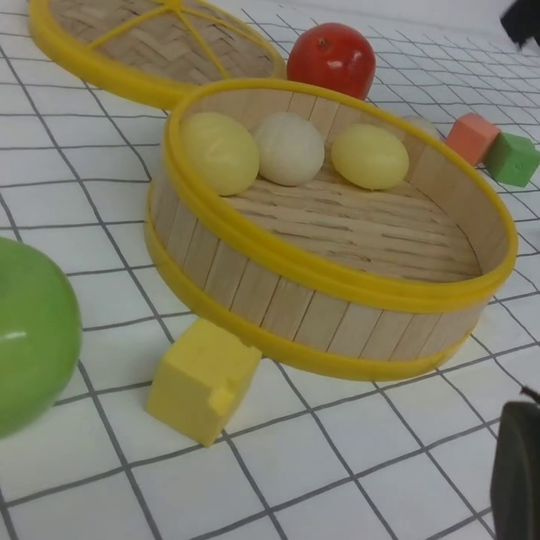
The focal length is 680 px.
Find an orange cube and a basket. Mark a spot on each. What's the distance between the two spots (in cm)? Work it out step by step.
Orange cube: at (473, 133), depth ≈ 61.6 cm
Basket: at (349, 274), depth ≈ 31.7 cm
Offset in the image plane ≈ 18.5 cm
Depth offset = 61.6 - 31.7 = 29.9 cm
Distance = √(offset in the image plane² + depth offset²) = √(18.5² + 29.9²) = 35.2 cm
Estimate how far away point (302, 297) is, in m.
0.327
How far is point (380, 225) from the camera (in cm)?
43.8
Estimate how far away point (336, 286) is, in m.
0.318
